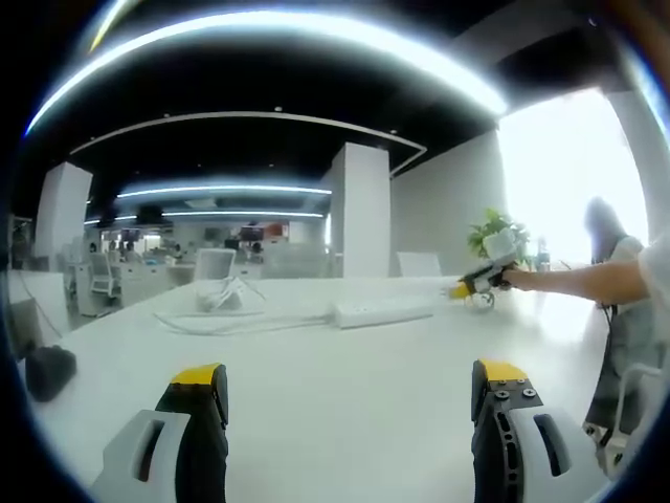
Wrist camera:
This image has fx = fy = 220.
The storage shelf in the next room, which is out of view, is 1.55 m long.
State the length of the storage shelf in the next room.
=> The storage shelf is 1.55 m long.
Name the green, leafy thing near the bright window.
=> It is a plant.
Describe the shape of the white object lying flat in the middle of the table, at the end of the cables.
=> It is a long, narrow rectangular block.
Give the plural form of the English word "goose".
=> The plural of "goose" is "geese".
From where this photo was taken, how far away is the strip at [384, 311]?
=> approx. 36.3 centimeters
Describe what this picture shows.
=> A wide-angle view from between two yellow-tipped gripper fingers shows a white table with cables on it in an open office, while a person at the right reaches out holding a handheld device.
I'd like the distance from the camera to the white desk at [345, 388].
=> approx. 18.3 centimeters
